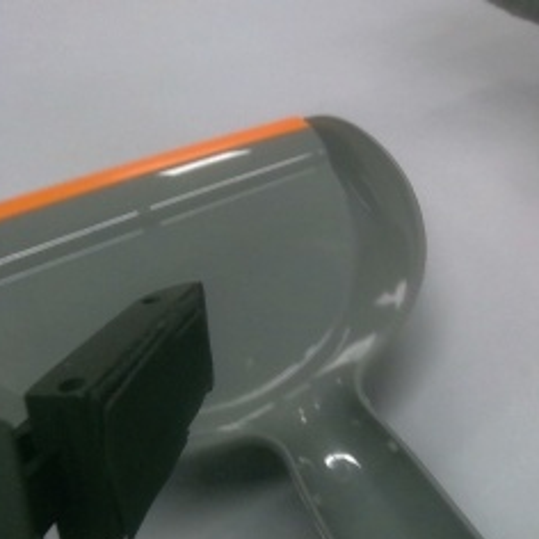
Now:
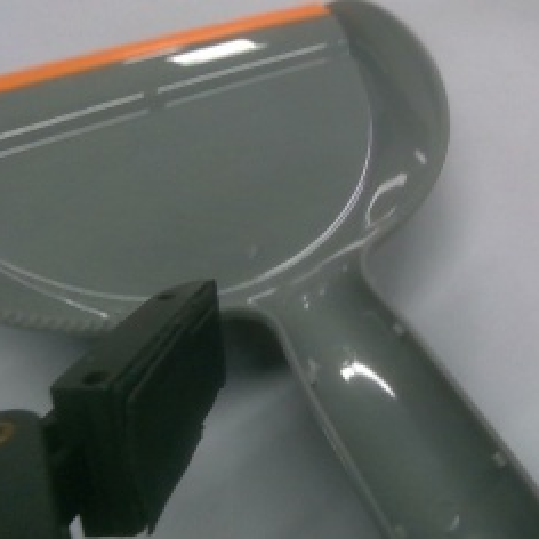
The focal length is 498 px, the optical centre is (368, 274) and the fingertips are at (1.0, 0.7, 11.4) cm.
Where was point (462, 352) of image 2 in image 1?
[449, 454]
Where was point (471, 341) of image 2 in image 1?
[457, 441]
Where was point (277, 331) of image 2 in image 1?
[277, 446]
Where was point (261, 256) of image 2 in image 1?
[258, 368]
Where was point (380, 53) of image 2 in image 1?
[355, 162]
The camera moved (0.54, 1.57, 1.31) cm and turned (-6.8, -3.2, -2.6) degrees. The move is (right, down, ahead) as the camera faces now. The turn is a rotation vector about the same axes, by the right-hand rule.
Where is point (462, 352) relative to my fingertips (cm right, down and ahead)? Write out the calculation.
Same point in image 1: (449, 454)
Lens distortion: small
Corrected for the turn = (449, 454) rotated by (6.8, 3.2, 2.6) degrees = (468, 395)
Disparity in y = 395 - 352 = 43 px
Pixels from centre = 395 - 274 = 121 px
Depth = (focal length × move down - pixels from centre × move ahead) / disparity = (498 × 1.57 - 121 × 1.31) / 43 = (781.86 - 158.51) / 43 = 623.35 / 43 = 14.5 cm
Right of the camera = (x - centre x) × depth / focal length = (462 - 368) × 14.5 / 498 = 2.7 cm
Down from the camera = (y - centre y) × depth / focal length = (352 - 274) × 14.5 / 498 = 2.3 cm
Offset = (right, down, depth) - fingertips = (2.7, 2.3, 14.5) - (1.0, 0.7, 11.4) = (1.7, 1.6, 3.1) cm
If I closed now, would that point be between the fingertips? no
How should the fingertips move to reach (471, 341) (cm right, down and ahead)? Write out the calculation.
Same point in image 1: (457, 441)
Lens distortion: small
Corrected for the turn = (457, 441) rotated by (6.8, 3.2, 2.6) degrees = (476, 383)
Disparity in y = 383 - 341 = 42 px
Pixels from centre = 383 - 274 = 109 px
Depth = (focal length × move down - pixels from centre × move ahead) / disparity = (498 × 1.57 - 109 × 1.31) / 42 = (781.86 - 142.79) / 42 = 639.07 / 42 = 15.2 cm
Right of the camera = (x - centre x) × depth / focal length = (471 - 368) × 15.2 / 498 = 3.1 cm
Down from the camera = (y - centre y) × depth / focal length = (341 - 274) × 15.2 / 498 = 2.0 cm
Offset = (right, down, depth) - fingertips = (3.1, 2.0, 15.2) - (1.0, 0.7, 11.4) = (2.1, 1.3, 3.8) cm
If I closed now, would that point be between the fingertips? no
